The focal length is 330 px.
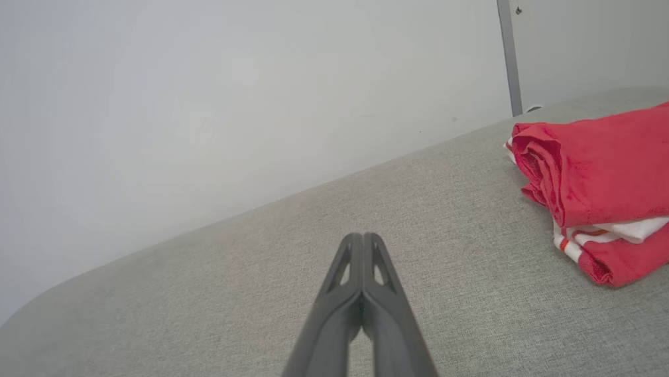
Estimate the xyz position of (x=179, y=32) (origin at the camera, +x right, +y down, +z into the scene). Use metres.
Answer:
(-0.239, -0.241, 0.510)

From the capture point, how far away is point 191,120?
573 millimetres

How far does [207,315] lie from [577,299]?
0.29 metres

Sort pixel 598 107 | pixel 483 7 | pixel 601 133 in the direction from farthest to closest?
pixel 483 7, pixel 598 107, pixel 601 133

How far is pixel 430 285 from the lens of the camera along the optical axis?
9.06 inches

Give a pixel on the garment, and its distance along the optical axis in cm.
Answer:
[651,173], 18.6 cm

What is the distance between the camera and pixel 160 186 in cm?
62.8

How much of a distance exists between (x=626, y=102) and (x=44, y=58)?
81.7 centimetres

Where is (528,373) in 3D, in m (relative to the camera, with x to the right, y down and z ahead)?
(0.103, 0.099, 0.165)

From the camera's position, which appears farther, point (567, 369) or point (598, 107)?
point (598, 107)

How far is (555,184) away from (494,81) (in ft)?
1.32

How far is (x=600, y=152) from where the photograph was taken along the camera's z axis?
21.2cm

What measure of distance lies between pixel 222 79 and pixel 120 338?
1.280ft

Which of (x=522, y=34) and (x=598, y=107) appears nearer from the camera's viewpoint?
(x=598, y=107)

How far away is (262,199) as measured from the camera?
64.7cm

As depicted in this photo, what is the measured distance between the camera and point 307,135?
593 millimetres

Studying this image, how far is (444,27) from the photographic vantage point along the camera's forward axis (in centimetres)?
51.2

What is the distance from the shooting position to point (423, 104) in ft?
1.87
